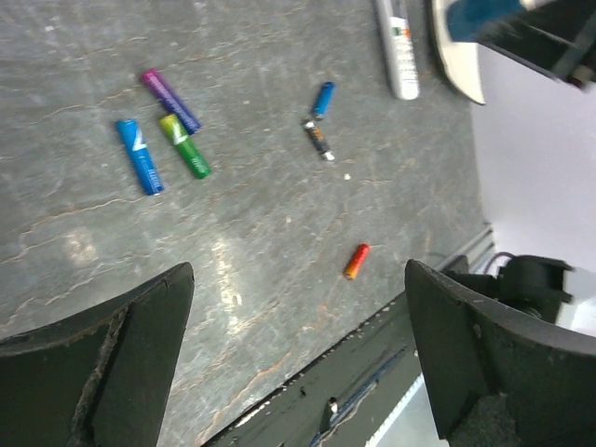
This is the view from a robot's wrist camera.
Question: Which is closest to the camera between point <7, 318> and point <554, 372>?
Answer: point <554, 372>

Question: Point <341, 323> to point <443, 351>, how far? A rough figure will do.
Answer: around 25 centimeters

Question: i need the depth for point <316, 33>
A rough figure will do.
Answer: around 34 centimeters

Question: depth from camera for point <341, 323>
A rough figure will do.
Answer: around 35 centimeters

Question: Please identify which of point <450, 181> and point <443, 351> is nearest the camera.
Answer: point <443, 351>

Question: What's the length of the vector from point <316, 33> to point <554, 372>? A rough figure will do.
Answer: around 35 centimeters

Question: please estimate depth for point <189, 334>
A rough figure will do.
Answer: around 23 centimeters

Question: Estimate the distance that separates point <189, 334> and point <450, 181>. A rough figure will do.
Answer: around 50 centimeters

